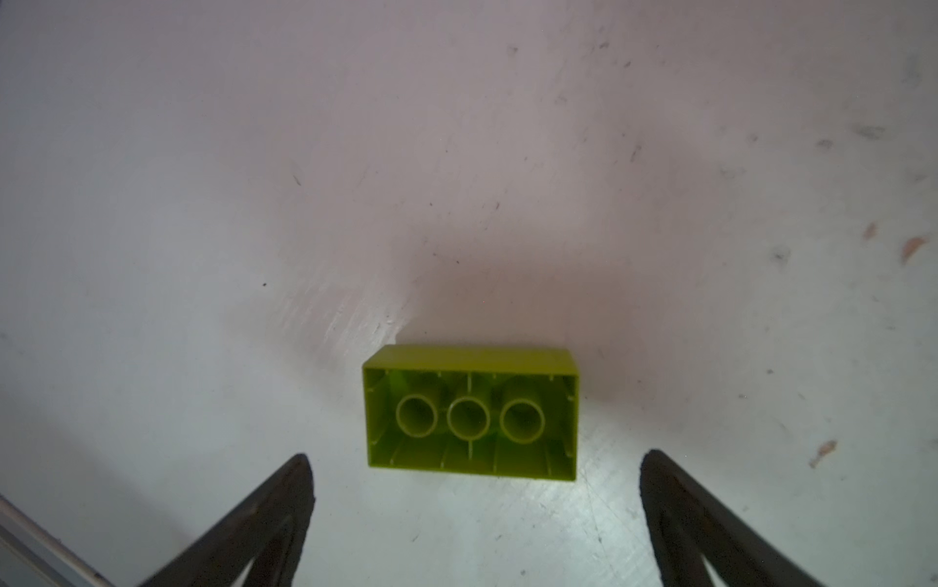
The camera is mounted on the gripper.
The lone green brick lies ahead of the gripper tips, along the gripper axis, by 0.5 in.
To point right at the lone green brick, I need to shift 0.0 in to the right and 0.4 in up.
